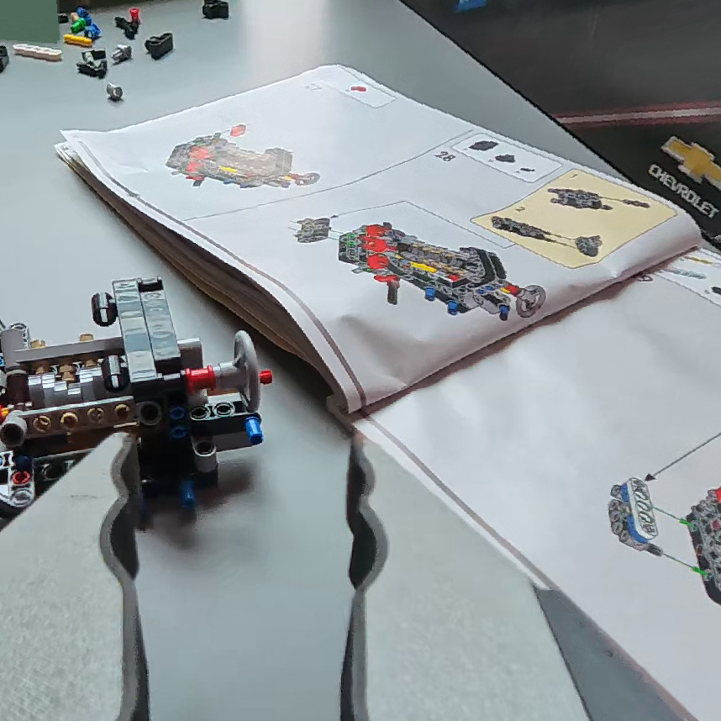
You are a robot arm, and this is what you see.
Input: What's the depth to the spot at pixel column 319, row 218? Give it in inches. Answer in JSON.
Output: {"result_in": 12.9}
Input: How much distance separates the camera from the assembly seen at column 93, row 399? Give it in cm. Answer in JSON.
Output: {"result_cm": 20.8}
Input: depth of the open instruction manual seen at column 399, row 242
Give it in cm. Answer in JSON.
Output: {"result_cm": 31.0}
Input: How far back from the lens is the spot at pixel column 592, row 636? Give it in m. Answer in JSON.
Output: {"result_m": 0.087}
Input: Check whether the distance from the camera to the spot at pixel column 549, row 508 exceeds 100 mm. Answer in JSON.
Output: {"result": true}
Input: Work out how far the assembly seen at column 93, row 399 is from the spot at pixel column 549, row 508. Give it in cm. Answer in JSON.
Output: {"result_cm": 14.8}
